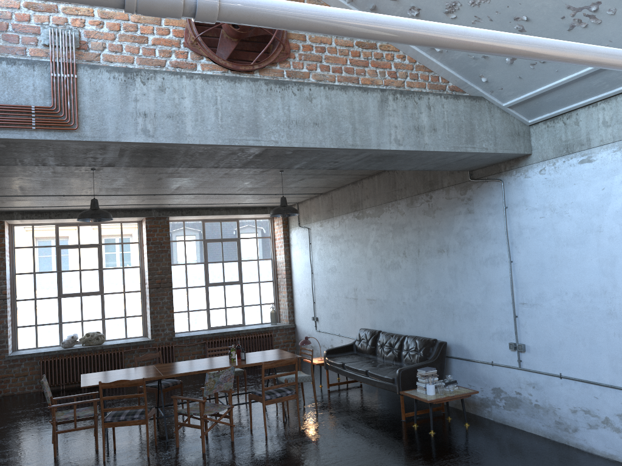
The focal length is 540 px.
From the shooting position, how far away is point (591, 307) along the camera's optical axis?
230 inches

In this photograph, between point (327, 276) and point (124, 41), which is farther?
point (327, 276)

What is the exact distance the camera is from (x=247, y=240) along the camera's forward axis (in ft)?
47.6

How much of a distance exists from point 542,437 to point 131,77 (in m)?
6.07

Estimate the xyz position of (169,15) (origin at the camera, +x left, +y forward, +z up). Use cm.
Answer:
(45, 170, 69)

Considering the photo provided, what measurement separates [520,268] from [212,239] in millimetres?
9011

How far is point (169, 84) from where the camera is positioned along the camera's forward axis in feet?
16.0

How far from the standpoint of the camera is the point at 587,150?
5.82 m

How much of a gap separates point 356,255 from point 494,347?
396cm

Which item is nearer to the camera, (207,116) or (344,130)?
(207,116)

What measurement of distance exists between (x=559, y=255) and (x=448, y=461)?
8.69 ft

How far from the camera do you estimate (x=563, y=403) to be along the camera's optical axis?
6224 mm

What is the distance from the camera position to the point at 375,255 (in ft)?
33.0

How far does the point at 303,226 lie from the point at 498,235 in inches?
263

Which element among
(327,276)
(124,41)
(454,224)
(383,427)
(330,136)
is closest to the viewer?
(124,41)

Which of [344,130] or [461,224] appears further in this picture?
[461,224]

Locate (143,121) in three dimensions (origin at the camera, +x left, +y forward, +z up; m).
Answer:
(1.47, 4.74, 0.99)

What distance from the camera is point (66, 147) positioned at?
15.4 ft

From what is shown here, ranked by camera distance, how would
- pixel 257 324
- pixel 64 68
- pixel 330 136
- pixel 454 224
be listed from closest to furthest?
pixel 64 68
pixel 330 136
pixel 454 224
pixel 257 324

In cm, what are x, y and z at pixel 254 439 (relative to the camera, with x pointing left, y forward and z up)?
(76, 719, -276)

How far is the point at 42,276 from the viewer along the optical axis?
491 inches

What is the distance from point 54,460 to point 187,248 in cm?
739

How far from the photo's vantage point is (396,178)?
931cm
